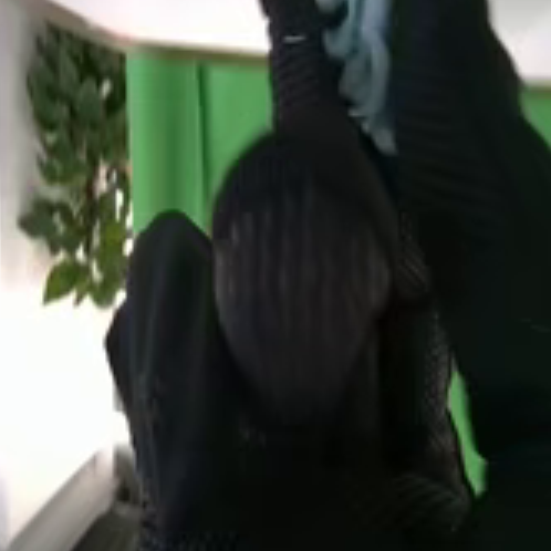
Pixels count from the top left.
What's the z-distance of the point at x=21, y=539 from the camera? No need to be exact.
Its depth is about 275 cm.

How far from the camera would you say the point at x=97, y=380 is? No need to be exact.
343 cm from the camera.

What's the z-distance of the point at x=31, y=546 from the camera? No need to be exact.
The camera is 284 cm from the point at x=31, y=546.

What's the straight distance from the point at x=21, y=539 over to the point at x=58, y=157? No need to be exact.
It's about 154 cm.

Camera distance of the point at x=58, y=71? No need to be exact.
Its depth is about 252 cm.

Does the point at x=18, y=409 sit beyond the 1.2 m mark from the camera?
yes

